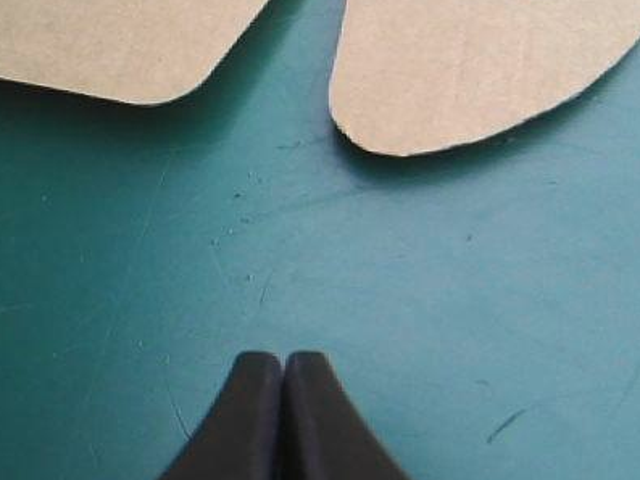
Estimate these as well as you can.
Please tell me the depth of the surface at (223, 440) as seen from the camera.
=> 0.091 m
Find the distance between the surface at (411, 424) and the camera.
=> 0.191 m
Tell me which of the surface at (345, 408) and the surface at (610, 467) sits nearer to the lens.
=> The surface at (345, 408)
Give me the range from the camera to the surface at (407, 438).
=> 0.190 m
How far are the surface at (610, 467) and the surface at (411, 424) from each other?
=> 0.044 m
